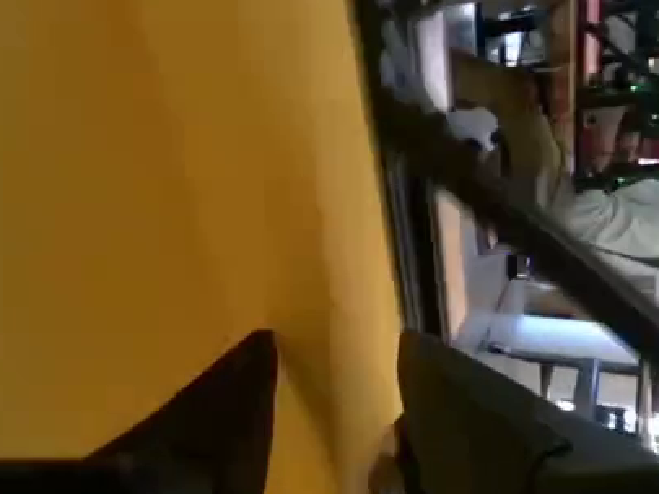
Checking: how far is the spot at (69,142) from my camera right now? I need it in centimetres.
around 13.2 centimetres

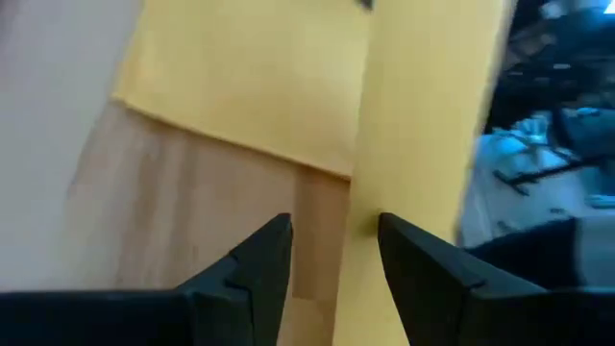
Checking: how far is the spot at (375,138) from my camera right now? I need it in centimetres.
around 11.9 centimetres

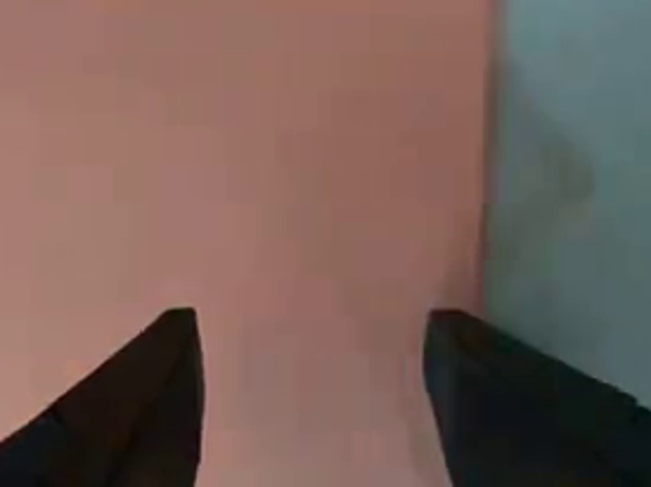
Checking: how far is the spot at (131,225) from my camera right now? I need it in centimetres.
around 13.2 centimetres

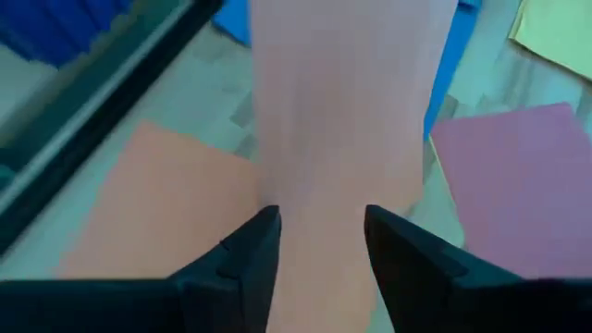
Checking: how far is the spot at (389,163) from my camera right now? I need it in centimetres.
around 36.1 centimetres

